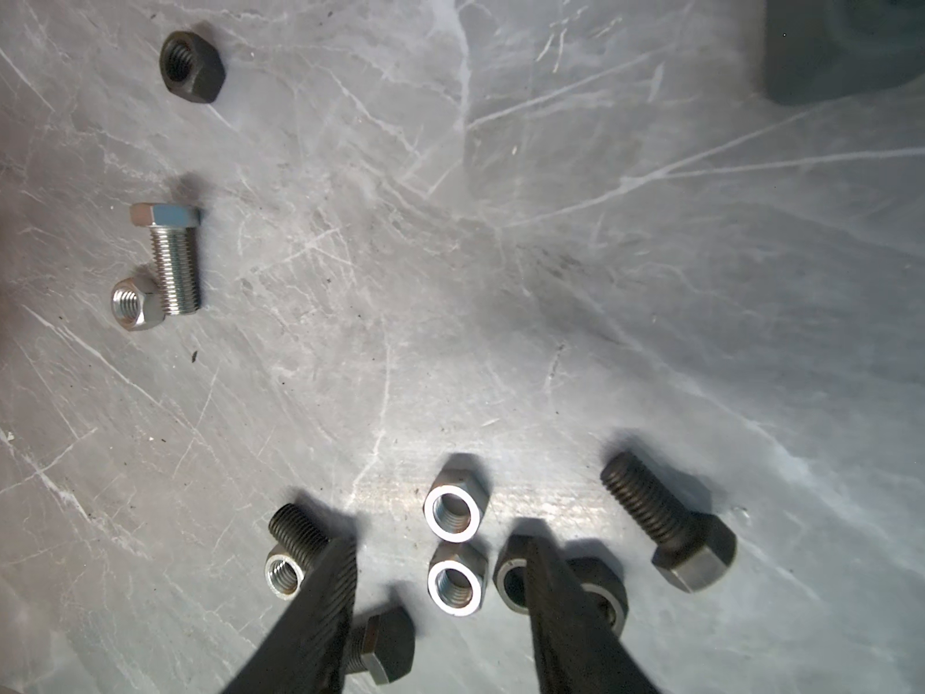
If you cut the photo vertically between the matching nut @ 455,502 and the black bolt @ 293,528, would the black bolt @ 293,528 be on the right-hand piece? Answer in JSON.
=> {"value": "no"}
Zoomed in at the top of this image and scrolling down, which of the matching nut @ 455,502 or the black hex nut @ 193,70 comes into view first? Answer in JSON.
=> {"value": "the black hex nut"}
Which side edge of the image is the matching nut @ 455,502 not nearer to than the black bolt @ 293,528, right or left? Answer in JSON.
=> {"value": "left"}
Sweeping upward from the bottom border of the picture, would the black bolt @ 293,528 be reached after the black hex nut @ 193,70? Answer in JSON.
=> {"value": "no"}
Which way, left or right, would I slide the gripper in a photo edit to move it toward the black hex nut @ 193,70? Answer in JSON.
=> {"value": "left"}
